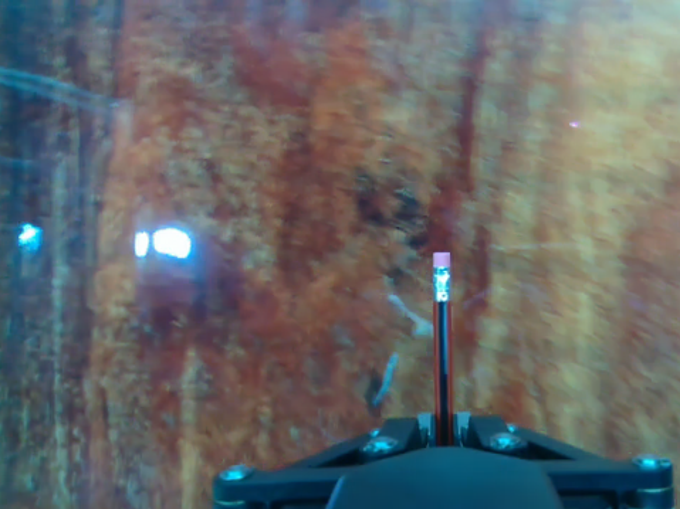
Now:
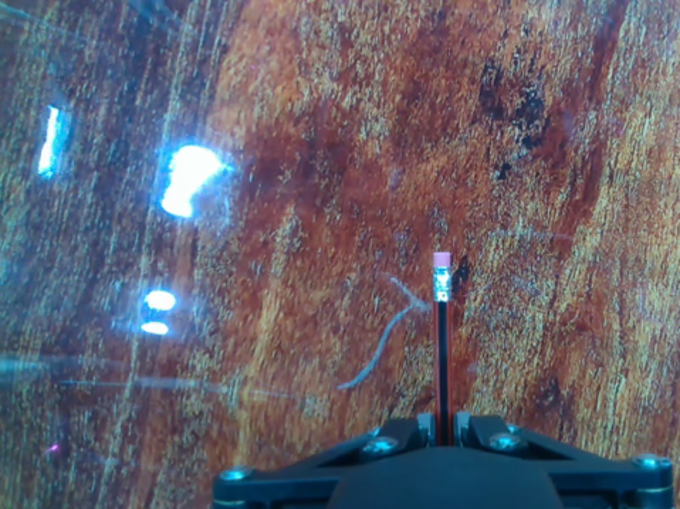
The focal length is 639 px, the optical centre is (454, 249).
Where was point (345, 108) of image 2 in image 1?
[227, 242]
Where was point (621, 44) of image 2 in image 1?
[484, 132]
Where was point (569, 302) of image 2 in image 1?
[485, 396]
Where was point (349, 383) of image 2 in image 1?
out of view
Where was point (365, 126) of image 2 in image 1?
[250, 257]
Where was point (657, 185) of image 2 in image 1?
[549, 263]
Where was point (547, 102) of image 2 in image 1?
[425, 201]
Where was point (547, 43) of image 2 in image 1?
[412, 143]
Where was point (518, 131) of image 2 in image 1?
[403, 233]
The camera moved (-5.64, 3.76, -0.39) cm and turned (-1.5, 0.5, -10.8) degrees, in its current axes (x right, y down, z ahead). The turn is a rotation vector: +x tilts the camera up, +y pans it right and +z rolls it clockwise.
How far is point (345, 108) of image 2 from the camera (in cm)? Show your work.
Match in image 1: (227, 242)
Lens distortion: small
Without the rotation = (227, 242) rotated by (1.5, -0.5, 10.8) degrees = (227, 182)
Disparity in x = 227 − 345 = -118 px
Pixels from centre = 227 − 454 = -227 px
Depth = (focal length × move right − pixels from centre × move ahead) ÷ disparity = (639 × (-5.64) − (-227) × (-0.39)) ÷ (-118) = (-3603.96 − 88.53) ÷ (-118) = -3692.49 ÷ (-118) = 31.3 cm
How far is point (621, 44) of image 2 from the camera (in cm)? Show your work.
Match in image 1: (484, 132)
Lens distortion: small
Without the rotation = (484, 132) rotated by (1.5, -0.5, 10.8) degrees = (502, 122)
Disparity in x = 502 − 621 = -119 px
Pixels from centre = 502 − 454 = 48 px
Depth = (focal length × move right − pixels from centre × move ahead) ÷ disparity = (639 × (-5.64) − 48 × (-0.39)) ÷ (-119) = (-3603.96 − (-18.72)) ÷ (-119) = -3585.24 ÷ (-119) = 30.1 cm
